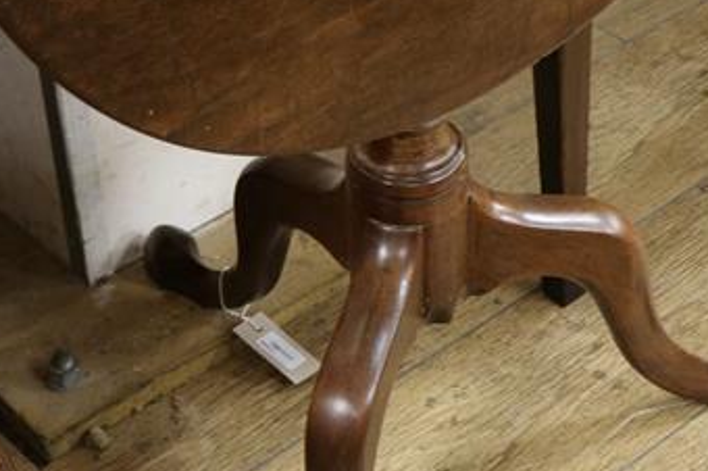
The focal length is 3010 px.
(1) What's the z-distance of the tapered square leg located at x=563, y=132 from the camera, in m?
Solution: ~2.24 m.
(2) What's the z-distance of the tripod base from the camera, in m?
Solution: ~1.95 m.
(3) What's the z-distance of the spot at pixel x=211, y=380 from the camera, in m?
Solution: ~2.21 m.
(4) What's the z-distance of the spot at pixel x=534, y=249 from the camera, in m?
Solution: ~2.03 m.
